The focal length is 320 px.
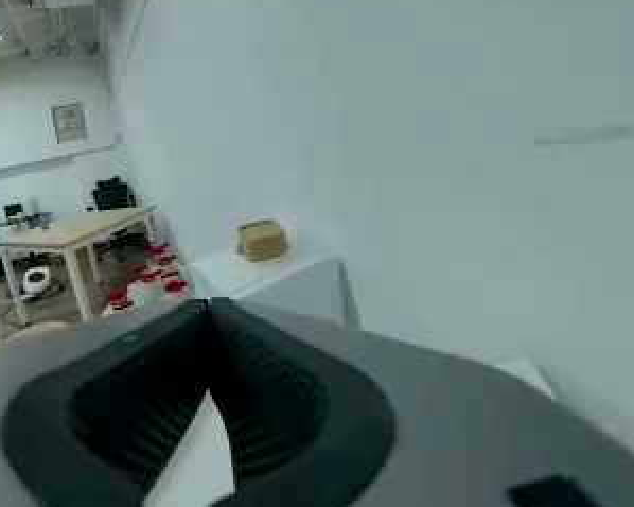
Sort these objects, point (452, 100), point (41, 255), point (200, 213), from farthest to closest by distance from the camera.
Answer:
1. point (41, 255)
2. point (200, 213)
3. point (452, 100)

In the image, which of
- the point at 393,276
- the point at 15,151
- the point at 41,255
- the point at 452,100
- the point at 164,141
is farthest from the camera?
the point at 41,255

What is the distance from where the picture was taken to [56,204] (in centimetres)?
367.4

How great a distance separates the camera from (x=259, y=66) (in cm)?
79.7

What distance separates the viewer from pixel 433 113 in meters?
0.512

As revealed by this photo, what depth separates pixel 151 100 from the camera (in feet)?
6.044

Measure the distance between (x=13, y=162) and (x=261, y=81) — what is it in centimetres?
466.3

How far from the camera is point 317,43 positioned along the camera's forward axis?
0.611 meters

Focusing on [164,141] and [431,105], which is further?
[164,141]

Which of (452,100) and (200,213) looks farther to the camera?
(200,213)

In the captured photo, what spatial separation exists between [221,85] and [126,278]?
2745mm

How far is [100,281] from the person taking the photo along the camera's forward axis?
2993mm

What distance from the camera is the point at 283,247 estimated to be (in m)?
0.797

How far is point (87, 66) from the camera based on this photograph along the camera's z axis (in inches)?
133.41

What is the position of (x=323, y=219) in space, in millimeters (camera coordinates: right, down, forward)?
(18, -84, 851)

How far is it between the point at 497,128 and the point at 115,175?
5.039 metres

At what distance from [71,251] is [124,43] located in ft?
6.499

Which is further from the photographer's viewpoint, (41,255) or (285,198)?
(41,255)

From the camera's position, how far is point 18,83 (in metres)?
2.782

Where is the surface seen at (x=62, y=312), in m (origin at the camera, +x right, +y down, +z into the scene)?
(-2.121, 0.689, 2.358)

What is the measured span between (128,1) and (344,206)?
8.125ft

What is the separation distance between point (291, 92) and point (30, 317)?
3.047m

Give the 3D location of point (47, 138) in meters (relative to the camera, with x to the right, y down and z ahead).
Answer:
(-3.793, -1.410, 3.332)
